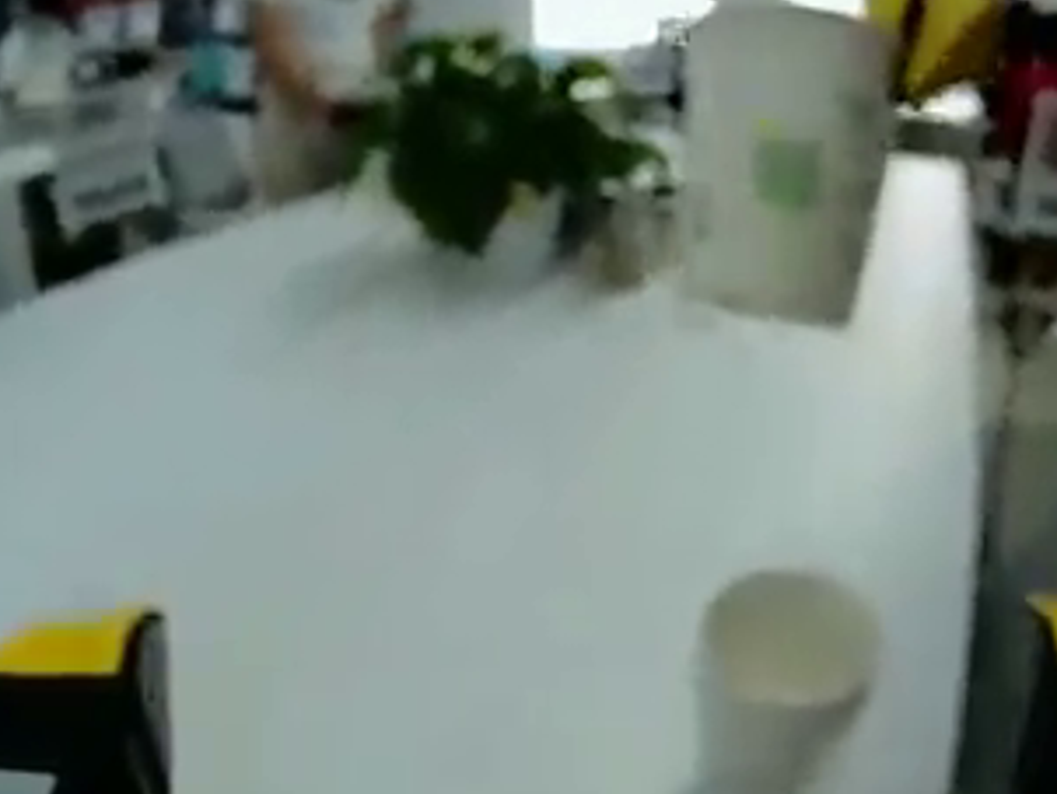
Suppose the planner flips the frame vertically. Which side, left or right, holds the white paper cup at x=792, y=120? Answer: right
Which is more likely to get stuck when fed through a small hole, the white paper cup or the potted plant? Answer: the potted plant
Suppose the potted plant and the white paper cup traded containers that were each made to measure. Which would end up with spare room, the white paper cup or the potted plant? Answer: the white paper cup
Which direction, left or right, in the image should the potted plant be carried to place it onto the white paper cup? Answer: right
